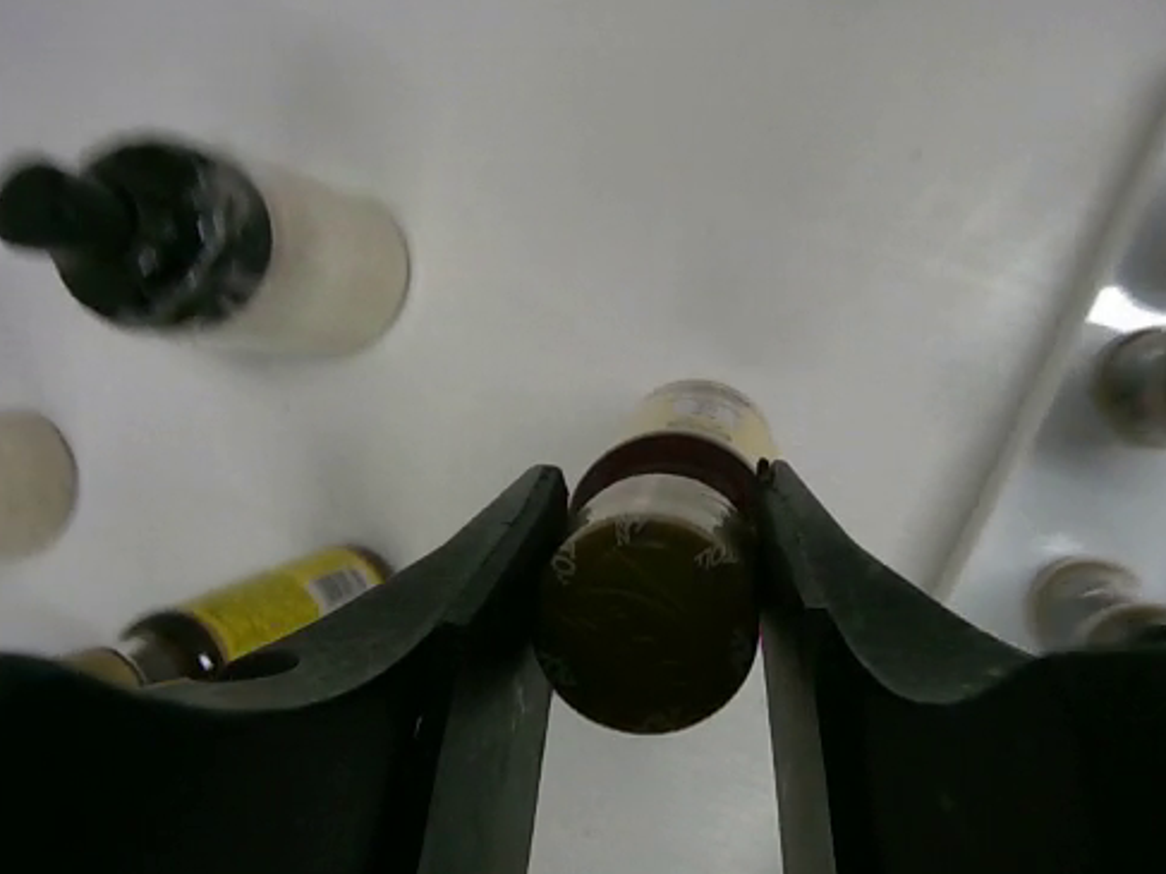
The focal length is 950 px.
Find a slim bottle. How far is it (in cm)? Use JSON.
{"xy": [173, 240], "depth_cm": 24.6}
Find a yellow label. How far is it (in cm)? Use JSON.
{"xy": [274, 604], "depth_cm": 28.3}
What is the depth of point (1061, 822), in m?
0.04
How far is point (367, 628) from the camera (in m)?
0.08
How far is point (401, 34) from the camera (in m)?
0.35
